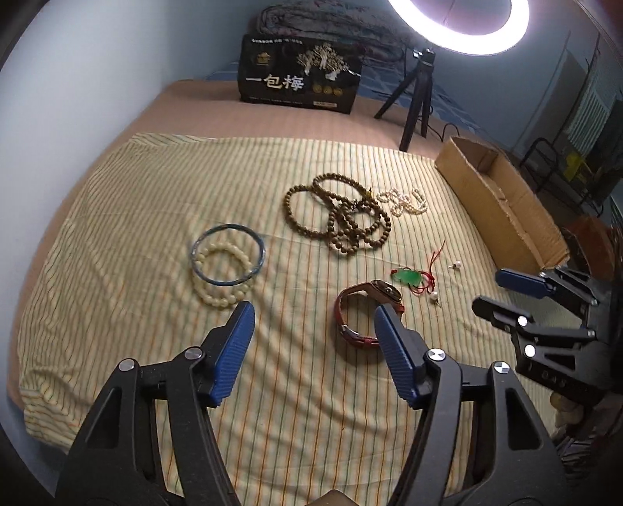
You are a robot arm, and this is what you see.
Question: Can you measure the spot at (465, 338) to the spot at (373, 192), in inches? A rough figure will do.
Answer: About 8 inches apart.

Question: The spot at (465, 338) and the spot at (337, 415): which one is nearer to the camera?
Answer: Going with the spot at (337, 415).

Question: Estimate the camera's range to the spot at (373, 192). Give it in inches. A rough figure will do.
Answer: Close to 12 inches.

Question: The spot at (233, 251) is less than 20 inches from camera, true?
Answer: yes

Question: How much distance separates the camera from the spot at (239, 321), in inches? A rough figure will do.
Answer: It's about 4 inches away.

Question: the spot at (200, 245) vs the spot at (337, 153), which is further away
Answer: The more distant is the spot at (337, 153).

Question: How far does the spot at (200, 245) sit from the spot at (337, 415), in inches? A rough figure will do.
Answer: Looks like 8 inches.

